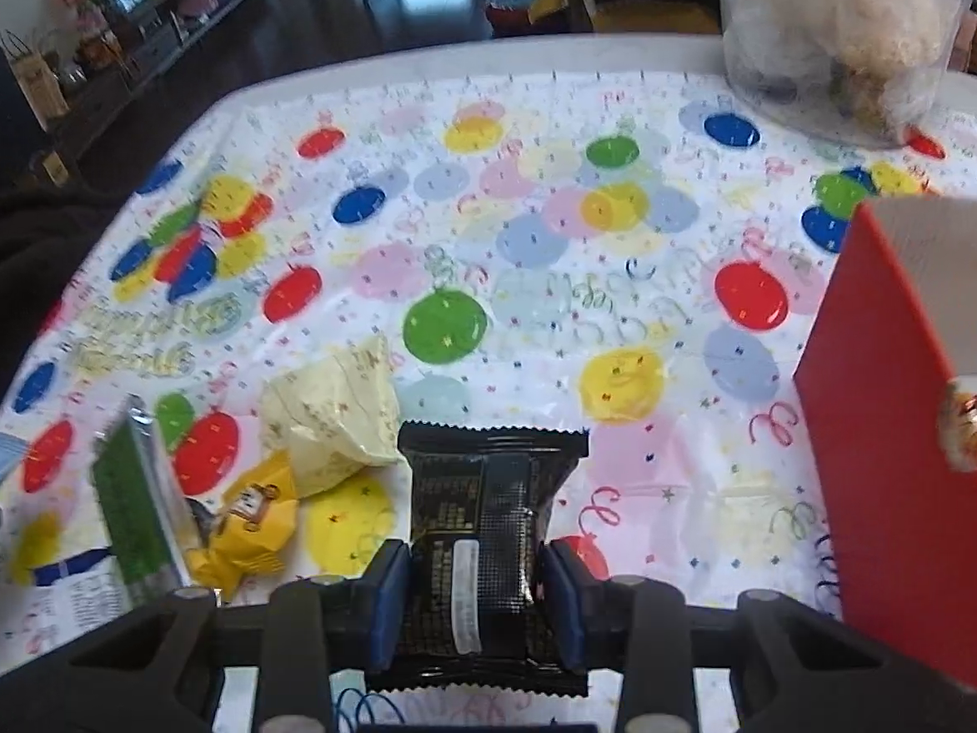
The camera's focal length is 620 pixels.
Would a person facing the camera see the black snack packet at pixel (483, 534) to the left of the green packet at pixel (133, 509)? Answer: yes
After rotating the image 180 degrees, does the black snack packet at pixel (483, 534) appear to the left of the green packet at pixel (133, 509)? Answer: yes
From the camera's own point of view, is the red box at pixel (900, 442) toward its right or left? Answer: right
If you push the pale cream packet at pixel (333, 417) toward the centre of the photo, on which side of it are you, right or left? Answer: left
